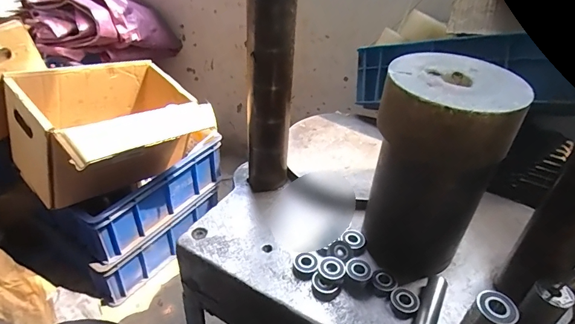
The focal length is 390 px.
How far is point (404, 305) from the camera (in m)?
0.47
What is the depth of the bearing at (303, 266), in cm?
51.2
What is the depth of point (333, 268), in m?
0.49
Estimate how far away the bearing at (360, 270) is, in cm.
49.9
